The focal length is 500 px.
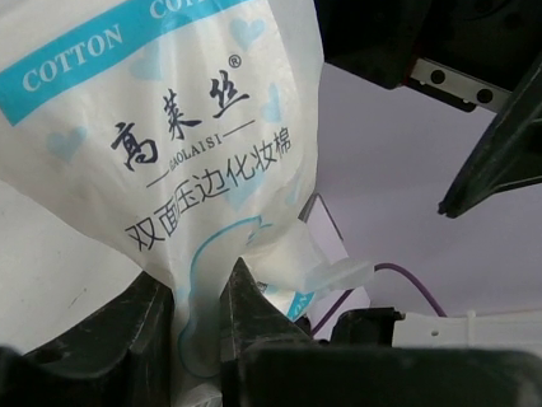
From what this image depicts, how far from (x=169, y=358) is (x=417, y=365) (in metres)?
0.089

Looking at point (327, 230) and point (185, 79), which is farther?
point (327, 230)

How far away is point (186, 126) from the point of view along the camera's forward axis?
0.327 ft

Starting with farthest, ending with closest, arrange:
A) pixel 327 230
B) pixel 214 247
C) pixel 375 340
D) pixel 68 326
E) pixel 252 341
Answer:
pixel 327 230, pixel 375 340, pixel 68 326, pixel 214 247, pixel 252 341

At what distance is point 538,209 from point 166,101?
26.79 inches

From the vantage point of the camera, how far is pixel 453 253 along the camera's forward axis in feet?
2.489

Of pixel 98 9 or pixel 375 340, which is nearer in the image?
pixel 98 9

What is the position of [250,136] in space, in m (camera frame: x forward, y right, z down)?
(0.107, -0.005, -0.014)

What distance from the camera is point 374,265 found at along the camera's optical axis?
81.4 centimetres

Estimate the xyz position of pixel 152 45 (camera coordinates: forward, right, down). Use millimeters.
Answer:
(94, -23, -30)

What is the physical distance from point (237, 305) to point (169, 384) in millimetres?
31

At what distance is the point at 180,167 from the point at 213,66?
0.022 meters

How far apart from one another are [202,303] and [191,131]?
0.038 m

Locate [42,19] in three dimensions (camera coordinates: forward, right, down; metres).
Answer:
(0.088, -0.042, -0.034)

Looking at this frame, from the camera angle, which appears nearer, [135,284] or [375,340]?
[135,284]

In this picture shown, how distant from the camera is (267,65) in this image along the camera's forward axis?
0.110 meters

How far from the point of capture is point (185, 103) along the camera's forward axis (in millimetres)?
99

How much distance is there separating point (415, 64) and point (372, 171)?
0.502m

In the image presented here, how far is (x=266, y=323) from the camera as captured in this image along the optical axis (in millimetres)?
92

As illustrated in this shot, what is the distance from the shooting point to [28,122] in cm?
8.9

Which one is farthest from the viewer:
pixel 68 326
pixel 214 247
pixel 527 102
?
pixel 68 326

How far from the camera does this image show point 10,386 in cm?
3.8

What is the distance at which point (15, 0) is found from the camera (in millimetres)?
88
